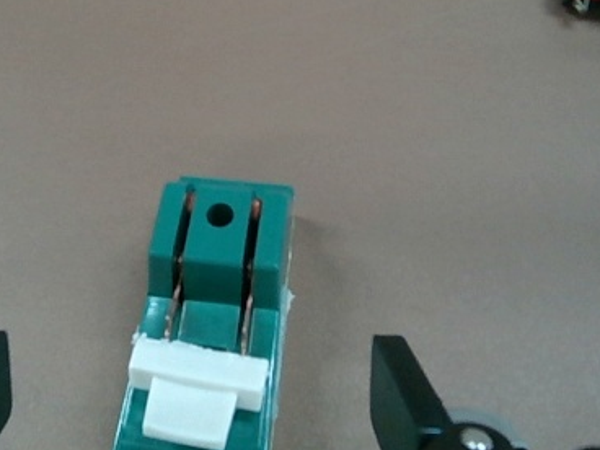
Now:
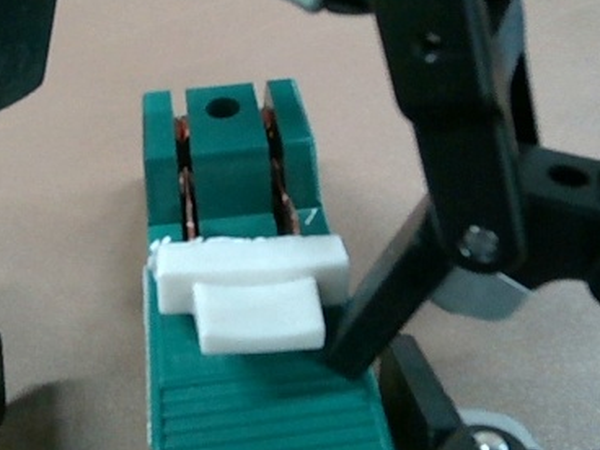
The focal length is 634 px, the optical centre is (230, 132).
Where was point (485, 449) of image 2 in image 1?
on the gripper
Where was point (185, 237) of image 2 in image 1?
[174, 307]
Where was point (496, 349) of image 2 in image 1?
hidden
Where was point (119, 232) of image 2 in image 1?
[145, 258]
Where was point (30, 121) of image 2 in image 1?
[99, 128]
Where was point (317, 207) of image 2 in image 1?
[276, 310]
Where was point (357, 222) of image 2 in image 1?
[331, 295]
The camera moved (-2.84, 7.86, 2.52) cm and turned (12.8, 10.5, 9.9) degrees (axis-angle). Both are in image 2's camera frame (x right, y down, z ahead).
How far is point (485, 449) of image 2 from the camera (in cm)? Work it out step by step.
In image 1: it moves with the camera, so can't triangulate
Estimated depth ≈ 10.3 cm
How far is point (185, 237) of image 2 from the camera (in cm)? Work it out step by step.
In image 1: (174, 307)
Lens distortion: small
Corrected for the turn = (174, 307) rotated by (-12.8, -10.5, -9.9) degrees = (91, 500)
Shift in y = 500 - 237 = 263 px
Pixels from centre = 500 - 132 = 368 px
Depth = (focal length × move down - pixels from centre × move ahead) / shift = (634 × 7.86 - 368 × 2.52) / 263 = (4983.24 - 927.36) / 263 = 4055.88 / 263 = 15.4 cm
